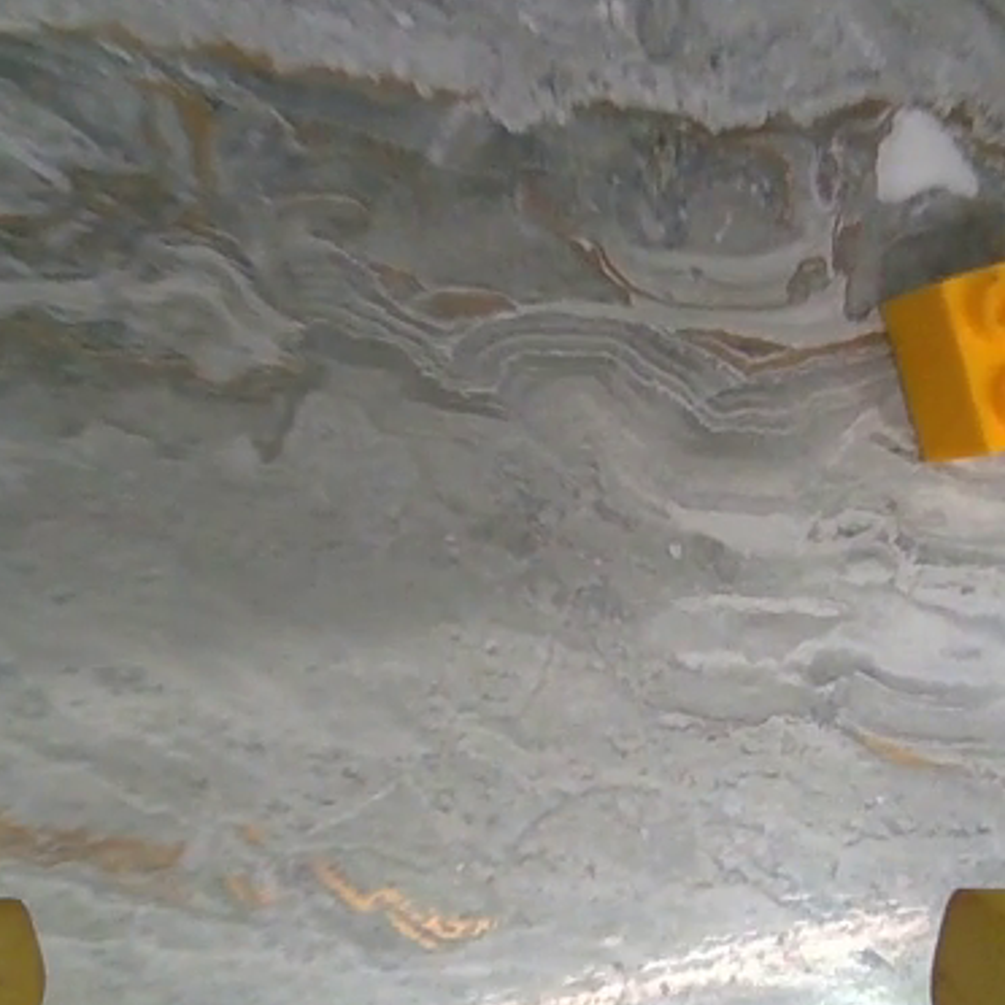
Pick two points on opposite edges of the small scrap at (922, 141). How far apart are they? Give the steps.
Physical size ~ 1.5 cm
Opposite edges: (919, 110), (928, 190)
Size in pixels = sqrt((928 - 919)**2 + (190 - 110)**2) = 81 px
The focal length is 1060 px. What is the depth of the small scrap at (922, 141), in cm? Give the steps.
Distance = focal length * physical size / size in pixels = 1060 * 1.5 / 81 = 19.6 cm
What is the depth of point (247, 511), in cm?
17.5
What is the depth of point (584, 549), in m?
0.19
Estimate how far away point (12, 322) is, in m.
0.17
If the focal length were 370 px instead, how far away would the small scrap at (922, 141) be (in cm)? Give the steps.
Distance = focal length * physical size / size in pixels = 370 * 1.5 / 81 = 6.9 cm
